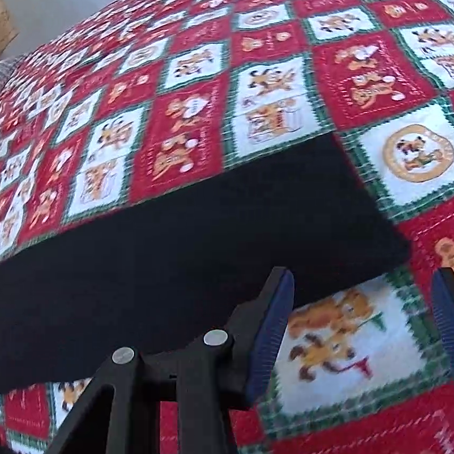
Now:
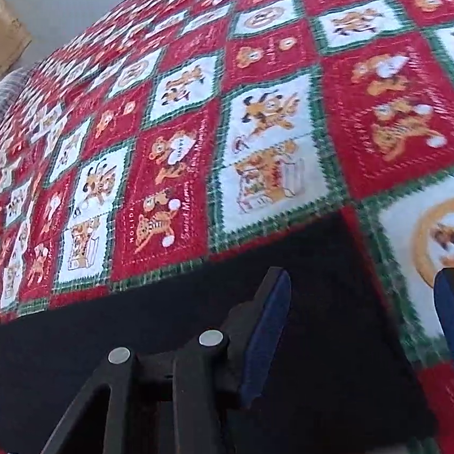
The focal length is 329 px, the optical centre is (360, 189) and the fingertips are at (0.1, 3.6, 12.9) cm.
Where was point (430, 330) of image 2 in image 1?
[399, 200]
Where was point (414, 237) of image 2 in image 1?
[384, 148]
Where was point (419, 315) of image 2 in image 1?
[390, 192]
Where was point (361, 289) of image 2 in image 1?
[347, 181]
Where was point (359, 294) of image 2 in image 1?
[346, 184]
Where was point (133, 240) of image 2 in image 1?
[151, 172]
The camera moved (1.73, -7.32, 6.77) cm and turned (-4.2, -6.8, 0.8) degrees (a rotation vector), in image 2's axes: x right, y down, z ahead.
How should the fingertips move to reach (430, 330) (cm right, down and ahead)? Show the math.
In image 1: (399, 200)
Lens distortion: too large to triangulate
Depth by eye: about 13.9 cm
Right of the camera: about 3.3 cm
Down from the camera: about 6.5 cm
Offset = (right, down, depth) - fingertips = (3.3, 6.5, 13.9) - (0.1, 3.6, 12.9) = (3.2, 2.9, 1.0) cm
Between the fingers? no
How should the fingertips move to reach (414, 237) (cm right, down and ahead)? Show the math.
In image 1: (384, 148)
Lens distortion: small
Corrected for the turn = (384, 148) rotated by (4.2, 6.8, -0.8) degrees = (424, 122)
Disparity in y = 122 - 237 = -115 px
Pixels from centre = 122 - 189 = -67 px
Depth = (focal length * move down - pixels from centre * move ahead) / disparity = (329 * (-7.32) - (-67) * 6.77) / (-115) = (-2408.28 - (-453.59)) / (-115) = -1954.69 / (-115) = 17.0 cm
Right of the camera = (x - centre x) * depth / focal length = (414 - 360) * 17.0 / 329 = 2.8 cm
Down from the camera = (y - centre y) * depth / focal length = (237 - 189) * 17.0 / 329 = 2.5 cm
Offset = (right, down, depth) - fingertips = (2.8, 2.5, 17.0) - (0.1, 3.6, 12.9) = (2.7, -1.1, 4.1) cm
Between the fingers? no
